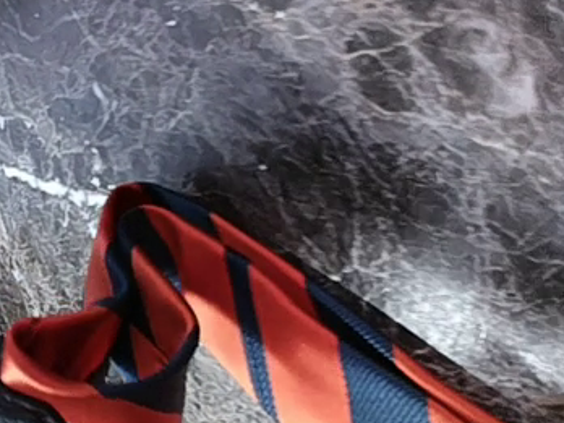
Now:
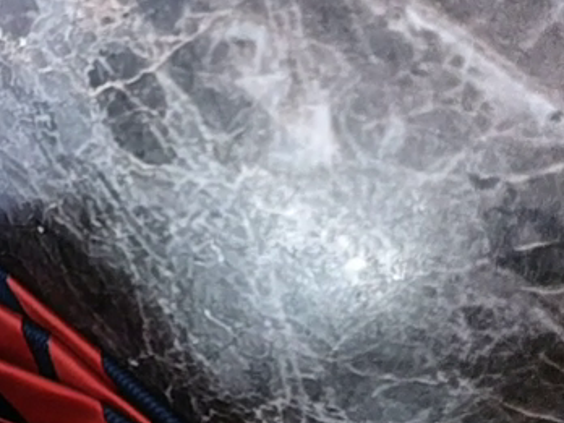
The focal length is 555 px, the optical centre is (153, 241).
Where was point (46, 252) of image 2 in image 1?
[263, 187]
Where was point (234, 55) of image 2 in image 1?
[470, 39]
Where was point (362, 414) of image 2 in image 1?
[534, 295]
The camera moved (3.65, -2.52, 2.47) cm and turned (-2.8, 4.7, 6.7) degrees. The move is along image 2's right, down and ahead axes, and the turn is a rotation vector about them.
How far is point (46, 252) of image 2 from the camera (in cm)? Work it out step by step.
Same point in image 1: (263, 187)
Lens distortion: small
Corrected for the turn = (263, 187) rotated by (2.8, -4.7, -6.7) degrees = (208, 151)
Shift in x = 208 - 46 = 162 px
Pixels from centre = 208 - 153 = 55 px
Depth = (focal length · move right - pixels from centre · move ahead) / shift = (555 · 3.65 - 55 · 2.47) / 162 = (2025.75 - 135.85) / 162 = 1889.9 / 162 = 11.7 cm
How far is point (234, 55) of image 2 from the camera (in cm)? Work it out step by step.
Same point in image 1: (470, 39)
Lens distortion: too large to triangulate
Estimated depth ≈ 6.3 cm
